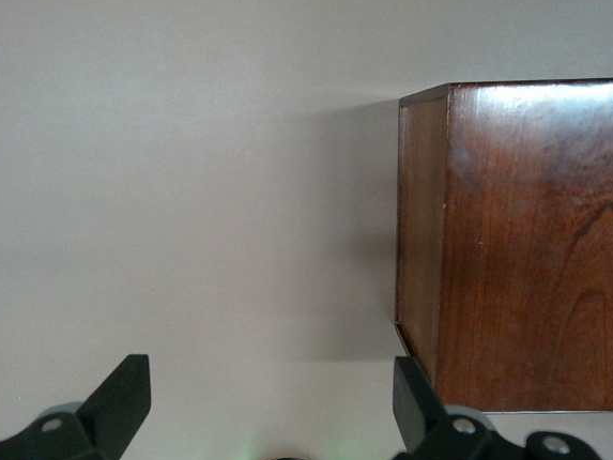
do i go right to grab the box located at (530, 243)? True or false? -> true
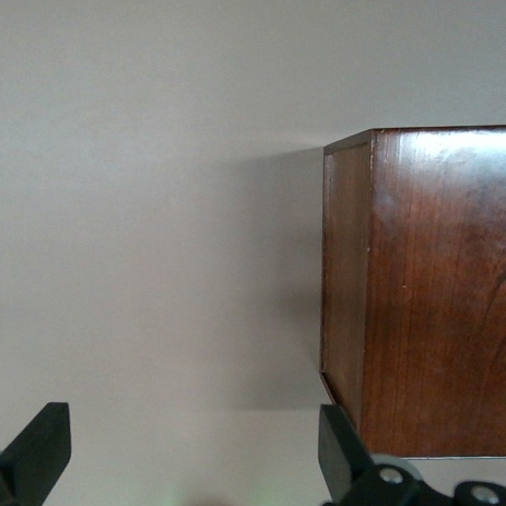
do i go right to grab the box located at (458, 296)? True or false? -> true
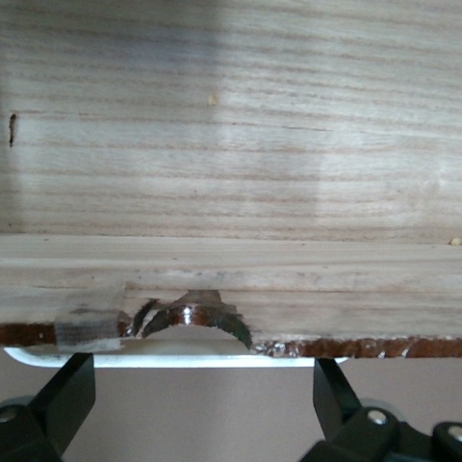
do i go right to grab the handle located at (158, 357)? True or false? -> false
